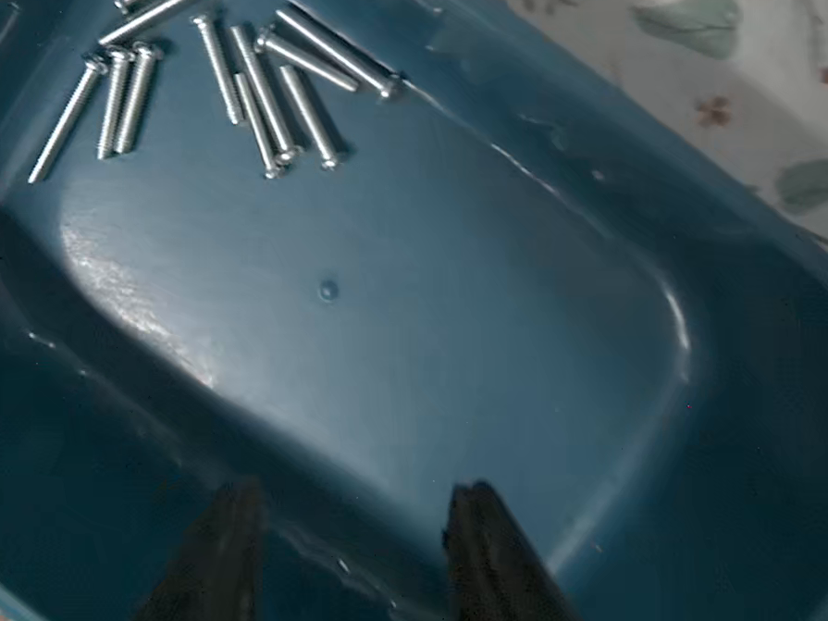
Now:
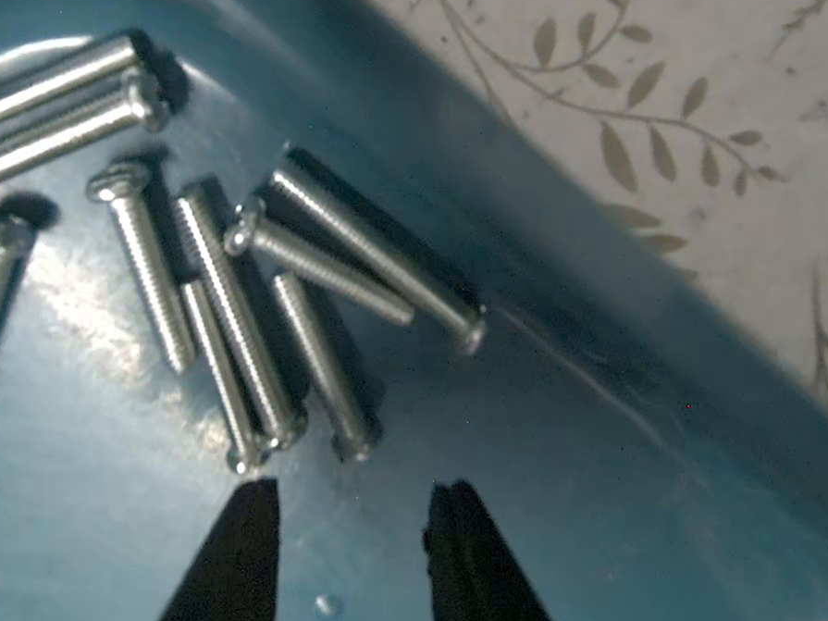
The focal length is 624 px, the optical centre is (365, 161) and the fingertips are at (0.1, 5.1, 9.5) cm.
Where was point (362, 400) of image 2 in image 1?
[331, 133]
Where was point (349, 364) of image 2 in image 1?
[322, 114]
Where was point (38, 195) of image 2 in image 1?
[166, 38]
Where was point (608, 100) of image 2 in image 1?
out of view
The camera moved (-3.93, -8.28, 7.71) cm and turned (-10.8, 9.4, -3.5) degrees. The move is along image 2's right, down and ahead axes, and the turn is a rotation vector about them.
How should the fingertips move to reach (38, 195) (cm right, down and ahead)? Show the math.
Same point in image 1: (166, 38)
Lens distortion: small
Corrected for the turn = (166, 38) rotated by (10.8, -9.4, 3.5) degrees = (42, -122)
Disparity in y = -122 - 195 = -317 px
Pixels from centre = -122 - 161 = -283 px
Depth = (focal length * move down - pixels from centre * move ahead) / disparity = (624 * (-8.28) - (-283) * 7.71) / (-317) = (-5166.72 - (-2181.93)) / (-317) = -2984.79 / (-317) = 9.4 cm
Right of the camera = (x - centre x) * depth / focal length = (38 - 365) * 9.4 / 624 = -4.9 cm
Down from the camera = (y - centre y) * depth / focal length = (195 - 161) * 9.4 / 624 = 0.5 cm
From the fingertips = (right, down, depth) - fingertips = (-4.9, 0.5, 9.4) - (0.1, 5.1, 9.5) = (-5.0, -4.6, -0.1) cm
Would closing now pinch that exact spot? no
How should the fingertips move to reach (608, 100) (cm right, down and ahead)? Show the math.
Same point in image 1: out of view, so can't triangulate
Depth by eye: about 10.8 cm
Right of the camera = (x - centre x) * depth / focal length = (608 - 365) * 10.8 / 624 = 4.2 cm
Down from the camera = (y - centre y) * depth / focal length = (100 - 161) * 10.8 / 624 = -1.1 cm
From the fingertips = (right, down, depth) - fingertips = (4.2, -1.1, 10.8) - (0.1, 5.1, 9.5) = (4.1, -6.2, 1.3) cm
Would closing now pinch that exact spot? no
